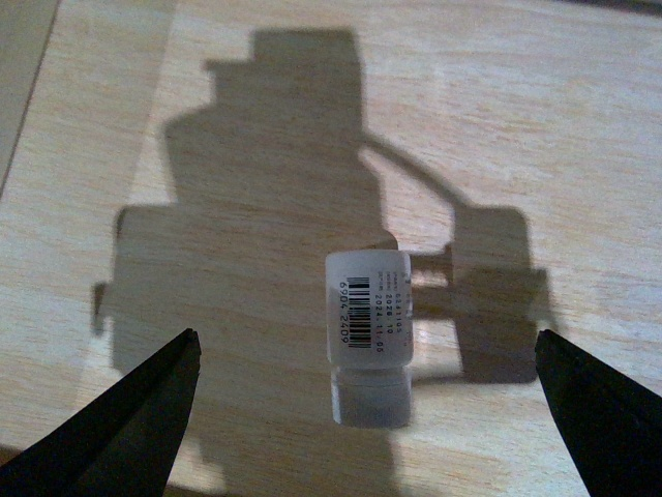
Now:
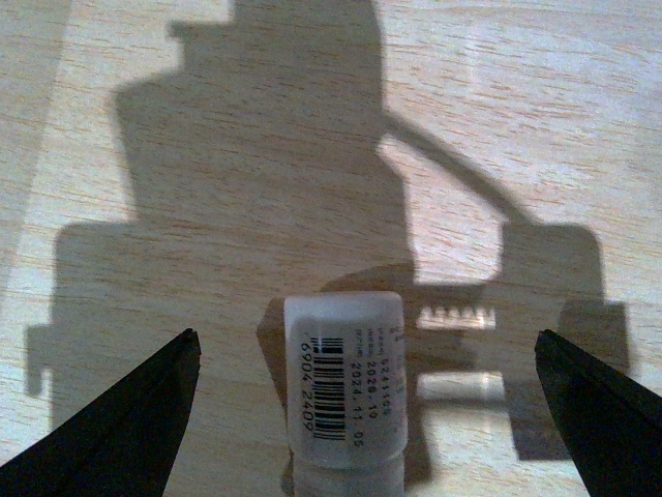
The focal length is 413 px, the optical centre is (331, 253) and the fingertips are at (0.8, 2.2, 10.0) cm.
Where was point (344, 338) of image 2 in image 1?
[370, 277]
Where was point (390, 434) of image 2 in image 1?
[401, 346]
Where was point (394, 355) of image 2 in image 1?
[405, 292]
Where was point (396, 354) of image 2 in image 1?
[406, 292]
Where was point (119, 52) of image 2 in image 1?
[200, 81]
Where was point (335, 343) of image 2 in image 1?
[364, 280]
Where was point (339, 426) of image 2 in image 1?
[367, 337]
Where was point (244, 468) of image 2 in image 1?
[291, 389]
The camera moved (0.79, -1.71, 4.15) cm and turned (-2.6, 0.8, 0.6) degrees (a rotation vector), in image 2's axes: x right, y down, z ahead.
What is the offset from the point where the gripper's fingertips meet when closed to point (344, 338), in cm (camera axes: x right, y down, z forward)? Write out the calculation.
In image 1: (370, 277)
Lens distortion: small
Without the rotation = (370, 277) rotated by (2.6, -0.8, -0.6) degrees = (364, 258)
Parallax in y = 258 - 338 = -80 px
Pixels from centre = 258 - 253 = 5 px
Depth = (focal length · move down - pixels from centre · move ahead) / parallax = (413 · (-1.71) - 5 · 4.15) / (-80) = (-706.23 - 20.75) / (-80) = -726.98 / (-80) = 9.1 cm
Right of the camera = (x - centre x) · depth / focal length = (344 - 331) · 9.1 / 413 = 0.3 cm
Down from the camera = (y - centre y) · depth / focal length = (338 - 253) · 9.1 / 413 = 1.9 cm
Offset = (right, down, depth) - fingertips = (0.3, 1.9, 9.1) - (0.8, 2.2, 10.0) = (-0.5, -0.3, -0.9) cm
Is that point where the fingertips would close? yes
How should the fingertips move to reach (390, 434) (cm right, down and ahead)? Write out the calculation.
In image 1: (401, 346)
Lens distortion: small
Without the rotation = (401, 346) rotated by (2.6, -0.8, -0.6) degrees = (395, 326)
Parallax in y = 326 - 434 = -108 px
Pixels from centre = 326 - 253 = 73 px
Depth = (focal length · move down - pixels from centre · move ahead) / parallax = (413 · (-1.71) - 73 · 4.15) / (-108) = (-706.23 - 302.95) / (-108) = -1009.18 / (-108) = 9.3 cm
Right of the camera = (x - centre x) · depth / focal length = (390 - 331) · 9.3 / 413 = 1.3 cm
Down from the camera = (y - centre y) · depth / focal length = (434 - 253) · 9.3 / 413 = 4.1 cm
Offset = (right, down, depth) - fingertips = (1.3, 4.1, 9.3) - (0.8, 2.2, 10.0) = (0.5, 1.9, -0.7) cm
Is that point where the fingertips would close? maybe
